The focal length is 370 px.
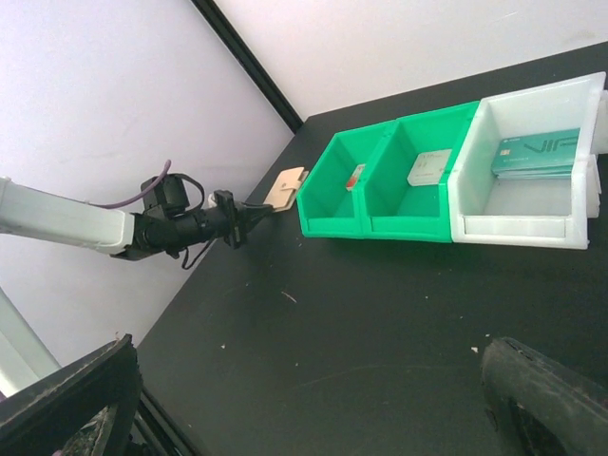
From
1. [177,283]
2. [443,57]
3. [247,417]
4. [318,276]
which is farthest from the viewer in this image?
[177,283]

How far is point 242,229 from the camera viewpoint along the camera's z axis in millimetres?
679

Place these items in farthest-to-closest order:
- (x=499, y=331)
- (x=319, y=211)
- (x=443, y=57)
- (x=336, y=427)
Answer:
(x=443, y=57) → (x=319, y=211) → (x=336, y=427) → (x=499, y=331)

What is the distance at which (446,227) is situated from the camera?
15.98 inches

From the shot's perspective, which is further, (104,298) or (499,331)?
(104,298)

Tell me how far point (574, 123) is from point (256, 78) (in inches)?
27.75

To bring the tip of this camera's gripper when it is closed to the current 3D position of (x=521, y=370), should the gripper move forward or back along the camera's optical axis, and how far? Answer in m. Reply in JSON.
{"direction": "back", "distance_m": 0.018}

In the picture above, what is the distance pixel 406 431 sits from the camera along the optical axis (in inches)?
13.14

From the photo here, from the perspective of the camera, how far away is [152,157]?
79.2 centimetres

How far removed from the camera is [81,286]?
2.373 feet

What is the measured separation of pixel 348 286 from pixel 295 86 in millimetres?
614

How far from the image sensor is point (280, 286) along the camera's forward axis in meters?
0.580

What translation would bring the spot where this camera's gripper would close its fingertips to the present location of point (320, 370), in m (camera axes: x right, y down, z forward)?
(0.021, 0.131, 0.339)

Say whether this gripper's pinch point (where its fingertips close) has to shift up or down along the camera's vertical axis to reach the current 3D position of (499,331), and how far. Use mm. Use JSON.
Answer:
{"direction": "down", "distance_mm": 61}

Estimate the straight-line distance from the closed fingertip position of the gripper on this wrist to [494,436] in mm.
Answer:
281

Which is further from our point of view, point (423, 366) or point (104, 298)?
point (104, 298)

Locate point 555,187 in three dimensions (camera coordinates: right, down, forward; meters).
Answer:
(0.278, -0.045, 0.402)

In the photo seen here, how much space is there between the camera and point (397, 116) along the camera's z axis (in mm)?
709

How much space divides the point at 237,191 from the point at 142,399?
0.507 metres

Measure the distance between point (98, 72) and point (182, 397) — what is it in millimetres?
618

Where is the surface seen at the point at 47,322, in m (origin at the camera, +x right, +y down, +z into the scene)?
(-0.472, 0.175, 0.688)

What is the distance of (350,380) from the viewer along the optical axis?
1.320 feet

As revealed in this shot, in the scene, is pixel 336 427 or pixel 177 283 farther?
pixel 177 283

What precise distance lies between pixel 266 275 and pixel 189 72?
1.682 feet

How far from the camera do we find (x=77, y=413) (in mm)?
70

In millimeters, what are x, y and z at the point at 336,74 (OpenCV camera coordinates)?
(82, -347, 831)

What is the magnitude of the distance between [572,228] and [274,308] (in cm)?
38.3
